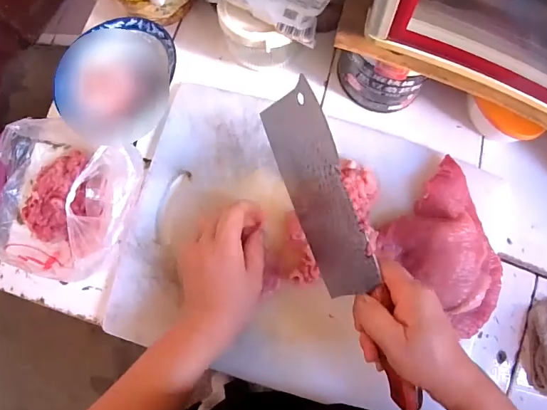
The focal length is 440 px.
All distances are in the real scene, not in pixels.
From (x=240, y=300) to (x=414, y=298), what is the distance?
153 millimetres

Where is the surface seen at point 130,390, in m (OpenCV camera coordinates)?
(-0.124, 0.160, 0.343)

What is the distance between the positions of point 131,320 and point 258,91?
0.293 metres

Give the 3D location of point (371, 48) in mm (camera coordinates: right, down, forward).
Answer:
(87, -141, 365)

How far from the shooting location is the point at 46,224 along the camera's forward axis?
1.473ft

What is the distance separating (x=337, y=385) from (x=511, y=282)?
246 mm

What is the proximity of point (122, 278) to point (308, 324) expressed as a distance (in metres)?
0.204

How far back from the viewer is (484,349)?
0.451m

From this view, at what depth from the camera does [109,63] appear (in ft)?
1.565

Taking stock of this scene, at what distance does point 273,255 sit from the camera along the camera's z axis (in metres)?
0.449

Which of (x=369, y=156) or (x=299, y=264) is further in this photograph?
(x=369, y=156)

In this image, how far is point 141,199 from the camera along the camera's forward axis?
464 mm

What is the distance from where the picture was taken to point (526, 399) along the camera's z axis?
43.5 cm

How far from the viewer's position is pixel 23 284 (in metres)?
0.465

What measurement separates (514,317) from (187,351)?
1.239 feet

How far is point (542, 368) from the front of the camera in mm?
440

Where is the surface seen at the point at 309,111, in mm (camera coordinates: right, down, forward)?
(30, -78, 357)

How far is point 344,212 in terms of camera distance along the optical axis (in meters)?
0.360

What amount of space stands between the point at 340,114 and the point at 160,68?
21.3cm
